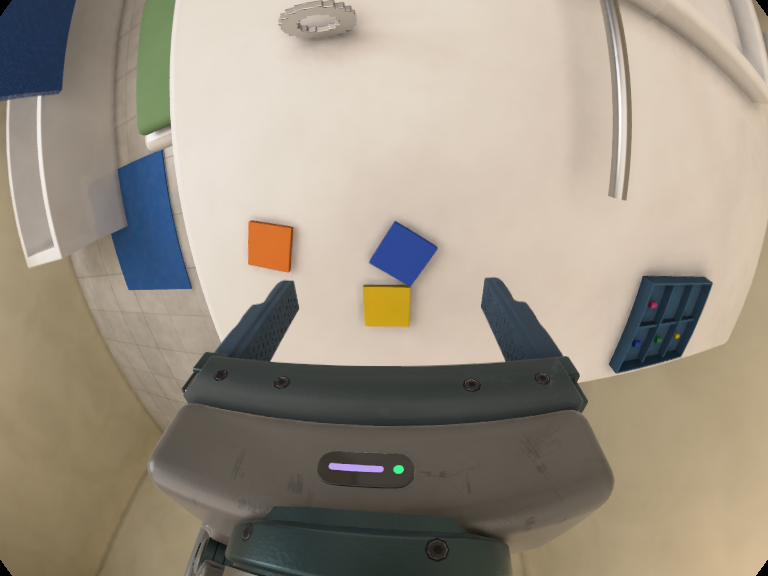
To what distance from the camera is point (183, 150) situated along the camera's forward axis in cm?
20.6

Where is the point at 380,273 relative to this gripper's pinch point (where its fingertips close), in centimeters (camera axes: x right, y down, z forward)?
(-0.6, -1.7, 9.4)

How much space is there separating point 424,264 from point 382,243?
0.041 metres

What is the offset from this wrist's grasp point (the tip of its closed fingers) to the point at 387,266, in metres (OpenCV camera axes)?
(0.000, -0.022, 0.085)

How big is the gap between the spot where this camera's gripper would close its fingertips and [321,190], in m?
0.119

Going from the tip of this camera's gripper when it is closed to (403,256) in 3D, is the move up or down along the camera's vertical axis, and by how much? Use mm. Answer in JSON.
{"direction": "up", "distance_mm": 31}

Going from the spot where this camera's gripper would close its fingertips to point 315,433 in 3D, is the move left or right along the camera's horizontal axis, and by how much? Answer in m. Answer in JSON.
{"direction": "left", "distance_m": 0.018}

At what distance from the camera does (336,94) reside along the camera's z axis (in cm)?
18.8

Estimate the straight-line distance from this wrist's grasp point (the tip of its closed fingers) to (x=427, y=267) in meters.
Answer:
0.099

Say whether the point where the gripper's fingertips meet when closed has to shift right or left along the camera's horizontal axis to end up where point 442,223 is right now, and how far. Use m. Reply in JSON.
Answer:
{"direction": "right", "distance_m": 0.047}

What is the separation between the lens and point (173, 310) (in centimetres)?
140.8

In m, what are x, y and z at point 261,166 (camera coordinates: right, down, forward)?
(-0.107, -0.106, 0.216)

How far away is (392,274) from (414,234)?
4.1 centimetres

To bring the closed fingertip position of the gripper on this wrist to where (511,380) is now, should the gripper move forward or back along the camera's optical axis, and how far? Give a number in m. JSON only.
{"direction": "back", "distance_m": 0.096}

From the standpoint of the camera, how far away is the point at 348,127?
0.201 metres

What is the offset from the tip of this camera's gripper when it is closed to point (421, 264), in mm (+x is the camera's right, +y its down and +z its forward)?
(30, -24, 82)

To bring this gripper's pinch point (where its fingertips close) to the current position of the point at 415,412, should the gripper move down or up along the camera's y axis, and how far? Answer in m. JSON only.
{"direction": "down", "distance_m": 0.026}

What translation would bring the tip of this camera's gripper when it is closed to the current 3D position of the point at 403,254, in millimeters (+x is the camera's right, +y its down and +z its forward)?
(14, -32, 79)

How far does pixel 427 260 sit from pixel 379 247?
43 mm

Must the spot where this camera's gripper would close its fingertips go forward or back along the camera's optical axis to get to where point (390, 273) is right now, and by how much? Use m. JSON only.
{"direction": "forward", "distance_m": 0.087}
